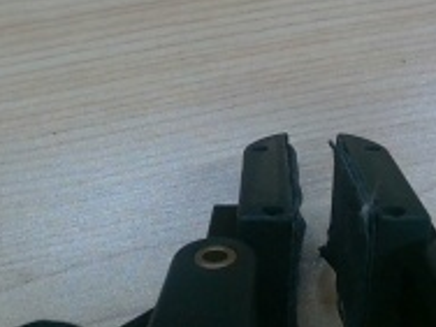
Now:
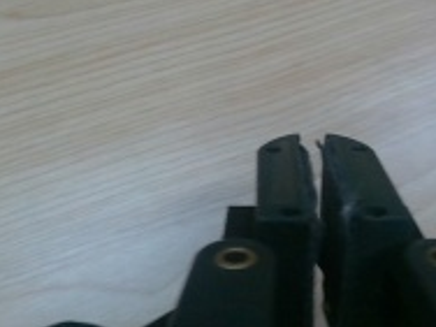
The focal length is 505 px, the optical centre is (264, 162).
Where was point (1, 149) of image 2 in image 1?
[147, 85]
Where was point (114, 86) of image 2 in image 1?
[270, 33]
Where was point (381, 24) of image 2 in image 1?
out of view
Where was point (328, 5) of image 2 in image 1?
out of view
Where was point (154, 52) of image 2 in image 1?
[314, 0]
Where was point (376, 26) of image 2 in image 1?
out of view
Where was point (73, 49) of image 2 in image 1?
out of view
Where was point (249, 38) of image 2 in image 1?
out of view
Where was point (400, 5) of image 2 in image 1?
out of view
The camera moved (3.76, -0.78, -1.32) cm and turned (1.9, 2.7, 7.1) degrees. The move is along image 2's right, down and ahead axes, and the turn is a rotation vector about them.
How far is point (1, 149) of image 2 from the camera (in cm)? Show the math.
Same point in image 1: (147, 85)
Lens distortion: small
Without the rotation = (147, 85) rotated by (-1.9, -2.7, -7.1) degrees = (115, 118)
Parallax in x = 115 − 1 = 114 px
Pixels from centre = 115 − 264 = -149 px
Depth = (focal length × move right − pixels from centre × move ahead) / parallax = (505 × 3.76 − (-149) × (-1.32)) / 114 = (1898.8 − 196.68) / 114 = 1702.12 / 114 = 14.9 cm
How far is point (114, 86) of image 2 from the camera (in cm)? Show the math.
Same point in image 1: (270, 33)
Lens distortion: small
Without the rotation = (270, 33) rotated by (-1.9, -2.7, -7.1) degrees = (231, 52)
Parallax in x = 231 − 114 = 117 px
Pixels from centre = 231 − 264 = -33 px
Depth = (focal length × move right − pixels from centre × move ahead) / parallax = (505 × 3.76 − (-33) × (-1.32)) / 117 = (1898.8 − 43.56) / 117 = 1855.24 / 117 = 15.9 cm
